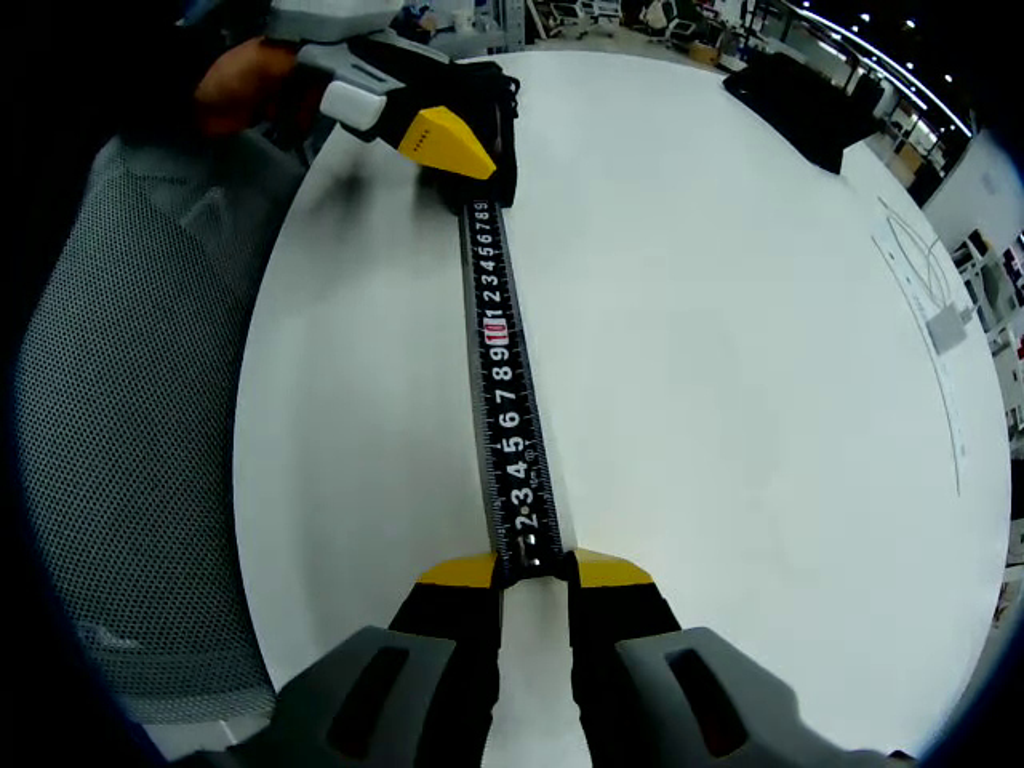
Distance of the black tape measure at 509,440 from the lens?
Approx. 126 millimetres

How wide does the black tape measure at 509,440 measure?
Approx. 23 millimetres

